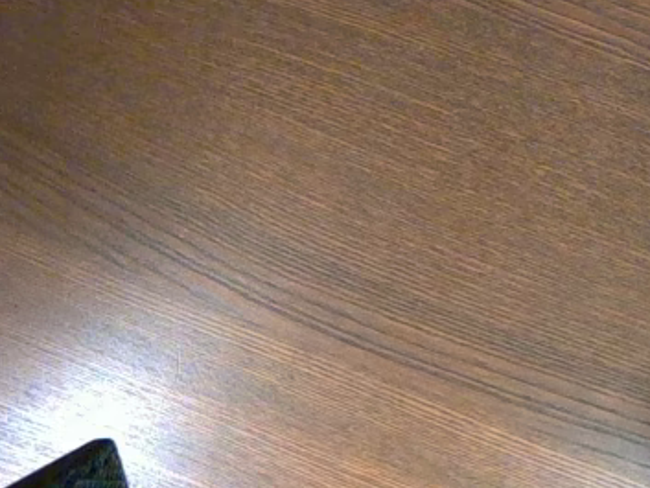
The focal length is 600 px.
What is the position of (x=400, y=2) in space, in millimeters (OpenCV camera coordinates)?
(33, -105, 260)

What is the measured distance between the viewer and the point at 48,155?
12.61 inches

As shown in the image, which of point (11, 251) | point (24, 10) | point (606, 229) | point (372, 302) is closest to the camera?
point (606, 229)

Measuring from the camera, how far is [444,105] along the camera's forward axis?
0.856 feet

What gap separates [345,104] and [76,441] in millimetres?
234

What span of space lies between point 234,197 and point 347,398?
0.368 feet

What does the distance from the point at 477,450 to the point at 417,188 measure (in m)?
0.13

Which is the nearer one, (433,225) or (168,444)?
(433,225)

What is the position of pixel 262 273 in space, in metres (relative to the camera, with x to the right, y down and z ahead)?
(-0.029, 0.014, 0.299)

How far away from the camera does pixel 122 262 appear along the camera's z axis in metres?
0.32

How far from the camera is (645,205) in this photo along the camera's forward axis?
0.24 meters

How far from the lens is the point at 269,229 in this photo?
0.29 m

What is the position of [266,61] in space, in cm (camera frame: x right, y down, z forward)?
(-2.5, -8.3, 28.1)

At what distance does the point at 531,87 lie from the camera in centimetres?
24.9

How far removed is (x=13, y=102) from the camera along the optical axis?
1.052ft

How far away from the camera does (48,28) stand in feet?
1.01

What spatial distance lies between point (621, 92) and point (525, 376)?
135mm

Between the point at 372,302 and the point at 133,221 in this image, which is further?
the point at 133,221

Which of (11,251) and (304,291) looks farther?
(11,251)

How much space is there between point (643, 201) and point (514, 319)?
78 millimetres

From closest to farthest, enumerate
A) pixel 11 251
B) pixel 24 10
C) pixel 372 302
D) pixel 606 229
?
1. pixel 606 229
2. pixel 372 302
3. pixel 24 10
4. pixel 11 251

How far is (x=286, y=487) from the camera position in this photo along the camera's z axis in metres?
0.32

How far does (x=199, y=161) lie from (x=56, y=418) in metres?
0.17
